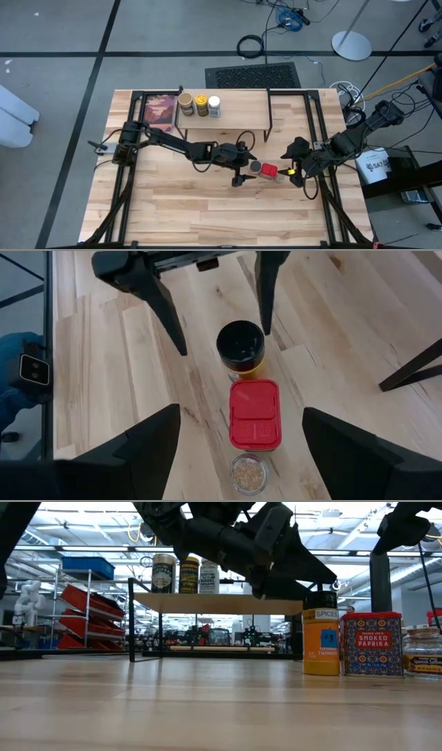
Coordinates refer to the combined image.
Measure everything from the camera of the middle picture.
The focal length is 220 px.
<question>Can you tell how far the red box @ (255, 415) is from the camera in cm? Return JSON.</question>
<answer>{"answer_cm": 21.0}</answer>
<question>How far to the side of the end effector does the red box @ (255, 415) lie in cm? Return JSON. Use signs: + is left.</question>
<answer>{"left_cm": -2.0}</answer>
